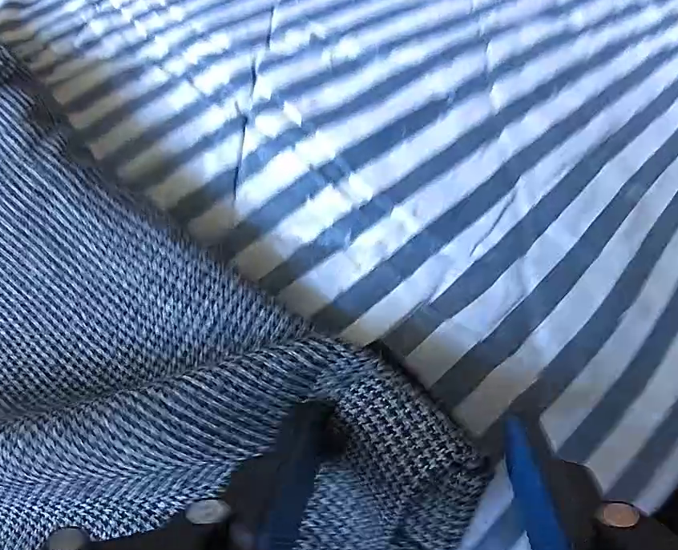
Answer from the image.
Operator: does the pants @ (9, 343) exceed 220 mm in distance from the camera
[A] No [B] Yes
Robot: [A] No
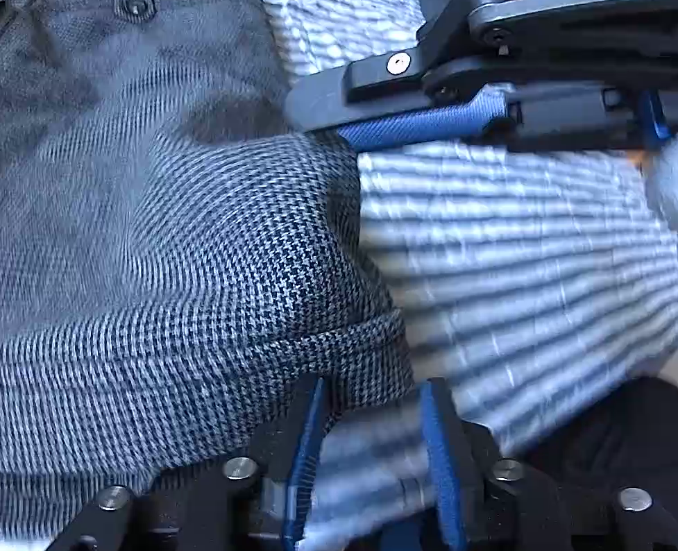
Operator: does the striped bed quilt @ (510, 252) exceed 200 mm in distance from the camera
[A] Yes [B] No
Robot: [A] Yes
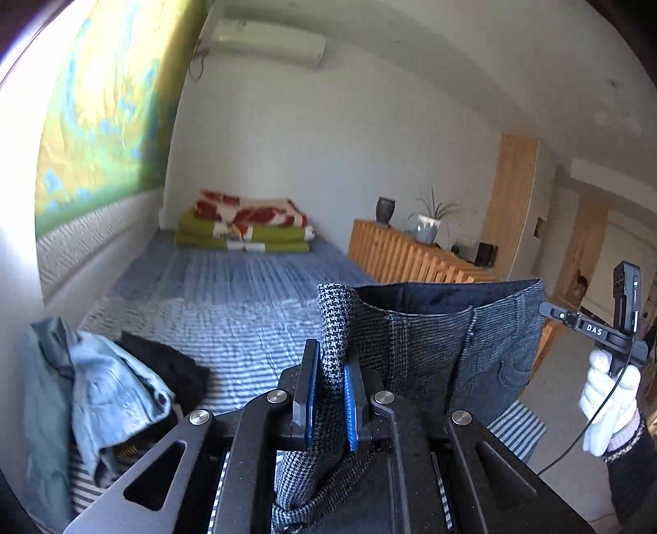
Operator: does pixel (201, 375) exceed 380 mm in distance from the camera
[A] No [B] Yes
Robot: [B] Yes
